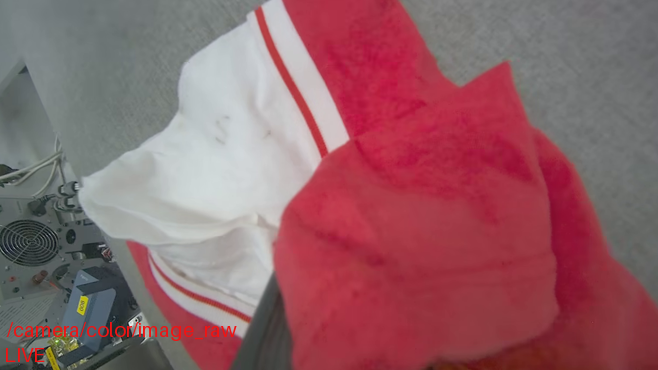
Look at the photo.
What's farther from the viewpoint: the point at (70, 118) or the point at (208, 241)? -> the point at (70, 118)
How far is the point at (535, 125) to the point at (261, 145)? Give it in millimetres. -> 104 mm
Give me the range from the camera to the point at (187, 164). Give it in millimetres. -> 122 mm
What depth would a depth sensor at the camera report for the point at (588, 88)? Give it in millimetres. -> 93 mm
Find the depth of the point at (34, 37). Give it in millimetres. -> 184 mm
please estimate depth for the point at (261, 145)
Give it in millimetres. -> 110 mm
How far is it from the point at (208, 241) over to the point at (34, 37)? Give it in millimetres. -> 229 mm
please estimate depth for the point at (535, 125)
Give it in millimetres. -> 96 mm
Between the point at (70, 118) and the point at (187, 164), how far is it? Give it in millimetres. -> 119 mm
